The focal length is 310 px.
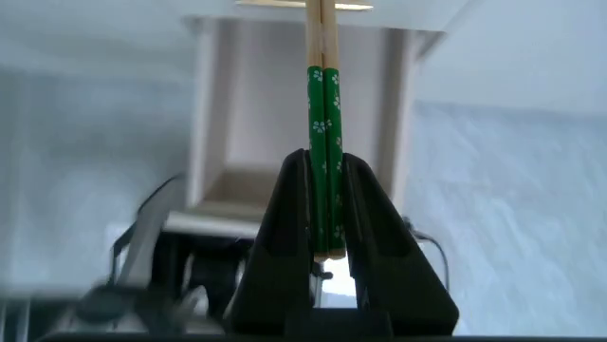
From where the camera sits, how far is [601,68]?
650 mm

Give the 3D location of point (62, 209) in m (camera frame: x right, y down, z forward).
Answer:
(-0.897, 0.150, 1.160)

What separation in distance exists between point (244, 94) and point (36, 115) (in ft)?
3.194

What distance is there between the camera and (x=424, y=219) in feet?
3.319

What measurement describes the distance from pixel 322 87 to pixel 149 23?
53.6 centimetres

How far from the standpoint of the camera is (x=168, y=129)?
1.105 metres

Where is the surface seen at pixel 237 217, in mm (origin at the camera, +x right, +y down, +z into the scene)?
(-107, 80, 527)

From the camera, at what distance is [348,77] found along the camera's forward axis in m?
0.654

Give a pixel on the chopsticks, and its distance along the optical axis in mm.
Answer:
(322, 142), 115 mm

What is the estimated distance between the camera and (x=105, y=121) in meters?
1.120

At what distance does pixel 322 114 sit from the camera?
0.388ft

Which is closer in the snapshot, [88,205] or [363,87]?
[363,87]

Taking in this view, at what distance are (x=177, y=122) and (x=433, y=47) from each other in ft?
2.833

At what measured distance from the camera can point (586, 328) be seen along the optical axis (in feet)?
3.281

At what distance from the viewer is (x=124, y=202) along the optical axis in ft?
3.735

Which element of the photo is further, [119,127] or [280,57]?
[119,127]

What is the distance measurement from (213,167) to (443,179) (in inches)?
29.34

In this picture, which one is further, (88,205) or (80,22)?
(88,205)
